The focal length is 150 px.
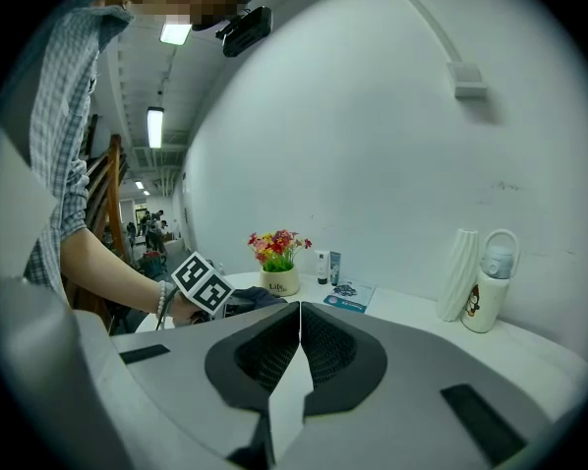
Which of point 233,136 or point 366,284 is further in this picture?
point 233,136

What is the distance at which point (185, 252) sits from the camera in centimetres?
354.5

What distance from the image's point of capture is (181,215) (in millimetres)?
3325

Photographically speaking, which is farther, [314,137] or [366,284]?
[314,137]

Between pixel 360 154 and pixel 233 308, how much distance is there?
521mm

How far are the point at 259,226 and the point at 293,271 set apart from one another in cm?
45.7

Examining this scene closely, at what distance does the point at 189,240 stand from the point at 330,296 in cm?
373.3

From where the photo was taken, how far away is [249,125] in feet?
2.46

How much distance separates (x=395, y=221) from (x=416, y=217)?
0.182 ft

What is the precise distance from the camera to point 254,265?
3.137 ft

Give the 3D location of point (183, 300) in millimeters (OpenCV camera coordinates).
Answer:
(-199, 117, 222)

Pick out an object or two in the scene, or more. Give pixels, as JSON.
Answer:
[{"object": "white ribbed vase", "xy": [461, 274]}, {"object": "handled bottle", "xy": [494, 282]}]

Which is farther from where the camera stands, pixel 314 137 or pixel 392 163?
pixel 314 137

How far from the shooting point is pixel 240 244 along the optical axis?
1.04 m

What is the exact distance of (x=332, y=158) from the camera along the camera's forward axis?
444mm

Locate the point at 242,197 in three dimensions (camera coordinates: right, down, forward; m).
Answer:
(-0.331, -0.240, 0.911)

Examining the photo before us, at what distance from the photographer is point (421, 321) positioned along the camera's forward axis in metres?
0.25

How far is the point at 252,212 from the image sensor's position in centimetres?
85.3
